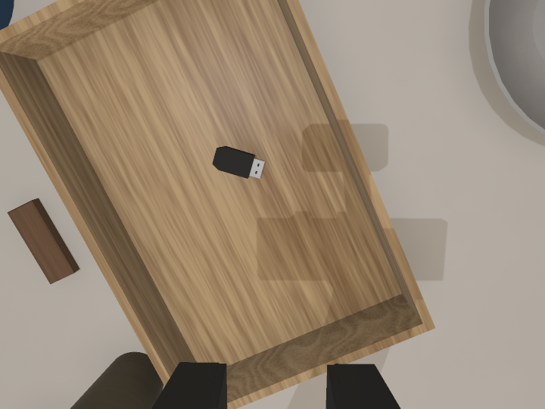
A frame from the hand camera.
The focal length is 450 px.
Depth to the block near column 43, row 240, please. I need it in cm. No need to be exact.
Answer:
36 centimetres
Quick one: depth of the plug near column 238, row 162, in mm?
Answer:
348 millimetres
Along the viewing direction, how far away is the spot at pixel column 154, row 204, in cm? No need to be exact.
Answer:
37 centimetres
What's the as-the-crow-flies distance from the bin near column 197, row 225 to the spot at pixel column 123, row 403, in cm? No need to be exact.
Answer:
14 centimetres
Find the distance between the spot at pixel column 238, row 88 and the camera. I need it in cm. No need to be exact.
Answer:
35 centimetres
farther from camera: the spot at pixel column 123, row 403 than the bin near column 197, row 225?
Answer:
no
